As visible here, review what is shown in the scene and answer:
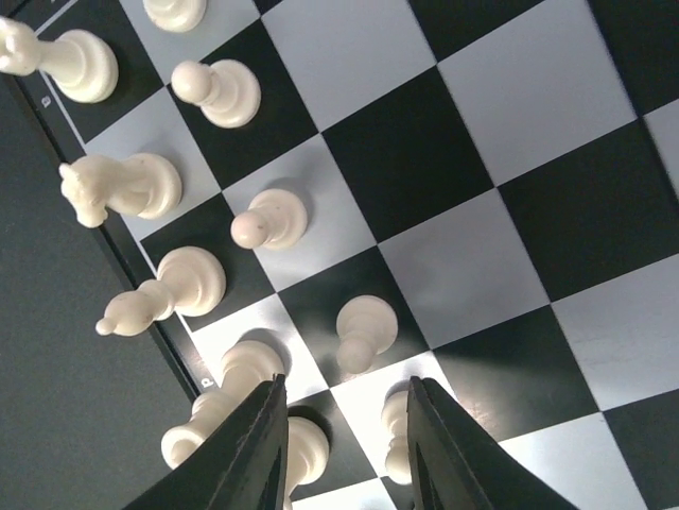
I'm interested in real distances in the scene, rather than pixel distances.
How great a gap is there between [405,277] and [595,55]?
2.53 inches

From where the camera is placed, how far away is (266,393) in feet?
0.270

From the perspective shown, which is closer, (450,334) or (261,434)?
(261,434)

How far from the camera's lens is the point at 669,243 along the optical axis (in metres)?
0.092

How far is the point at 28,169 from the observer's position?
0.474 feet

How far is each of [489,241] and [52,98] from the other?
0.418 ft

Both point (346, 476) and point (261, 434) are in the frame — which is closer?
point (261, 434)

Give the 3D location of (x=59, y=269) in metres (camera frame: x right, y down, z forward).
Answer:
(-0.101, 0.005, 0.151)

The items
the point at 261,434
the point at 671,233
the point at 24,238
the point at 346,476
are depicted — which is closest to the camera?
the point at 261,434

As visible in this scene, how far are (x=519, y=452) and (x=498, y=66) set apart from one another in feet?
0.321

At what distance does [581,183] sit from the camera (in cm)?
9.3

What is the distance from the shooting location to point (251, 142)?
10.8 cm

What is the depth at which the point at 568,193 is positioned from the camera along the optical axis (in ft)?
0.310

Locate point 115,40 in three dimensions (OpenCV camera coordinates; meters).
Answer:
(-0.059, -0.058, 0.110)

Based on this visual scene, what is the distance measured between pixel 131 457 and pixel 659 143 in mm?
199

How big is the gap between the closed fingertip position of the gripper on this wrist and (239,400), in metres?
0.027

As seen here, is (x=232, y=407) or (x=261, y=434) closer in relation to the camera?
(x=261, y=434)

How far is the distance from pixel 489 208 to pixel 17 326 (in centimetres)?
17.9

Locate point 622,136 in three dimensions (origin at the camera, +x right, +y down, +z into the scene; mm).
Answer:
(63, -26, 90)

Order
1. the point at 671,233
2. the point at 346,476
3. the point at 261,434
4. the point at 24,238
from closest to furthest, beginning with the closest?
the point at 261,434
the point at 671,233
the point at 346,476
the point at 24,238

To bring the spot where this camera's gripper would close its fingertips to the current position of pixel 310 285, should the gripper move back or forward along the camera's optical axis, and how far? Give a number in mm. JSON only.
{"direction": "forward", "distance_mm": 18}

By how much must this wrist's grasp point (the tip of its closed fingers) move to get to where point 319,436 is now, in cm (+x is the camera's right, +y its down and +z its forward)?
(-0.7, 1.8, 2.3)

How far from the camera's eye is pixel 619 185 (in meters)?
0.092

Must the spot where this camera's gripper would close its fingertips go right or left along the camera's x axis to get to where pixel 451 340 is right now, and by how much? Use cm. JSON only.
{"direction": "right", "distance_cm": 2.8}

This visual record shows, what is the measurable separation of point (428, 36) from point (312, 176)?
0.138 ft

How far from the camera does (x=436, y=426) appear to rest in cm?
7.0

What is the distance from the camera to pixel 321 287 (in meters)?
0.113
